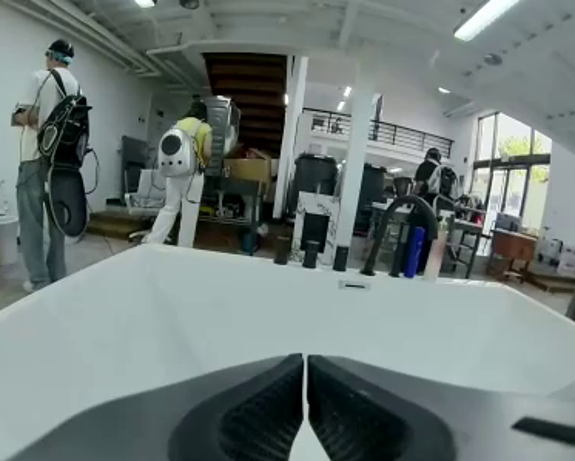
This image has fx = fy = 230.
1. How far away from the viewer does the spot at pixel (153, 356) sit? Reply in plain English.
I'd say 1.9 feet.
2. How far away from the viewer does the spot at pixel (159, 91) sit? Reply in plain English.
I'd say 12.9 feet.
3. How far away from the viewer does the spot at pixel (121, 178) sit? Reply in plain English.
I'd say 11.1 feet.
